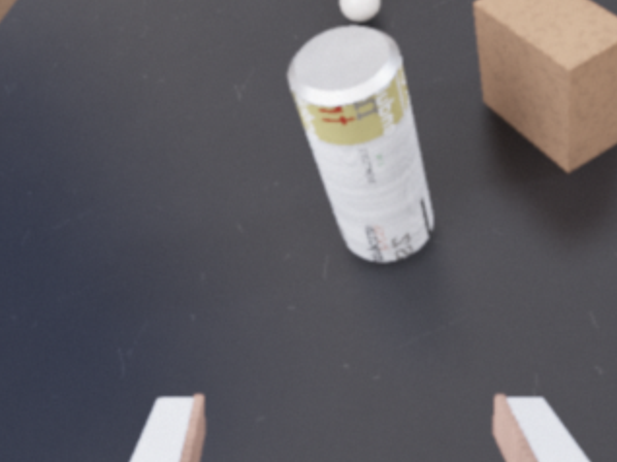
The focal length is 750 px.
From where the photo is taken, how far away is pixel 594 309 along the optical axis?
1.280 ft

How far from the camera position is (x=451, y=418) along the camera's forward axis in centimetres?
37.5

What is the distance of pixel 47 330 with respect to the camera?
0.464 meters

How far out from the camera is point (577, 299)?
1.297 feet

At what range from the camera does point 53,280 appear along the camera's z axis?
0.487m

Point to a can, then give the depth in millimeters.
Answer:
(363,140), 352 millimeters

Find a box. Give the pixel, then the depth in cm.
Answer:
[555,66], 38.7 cm
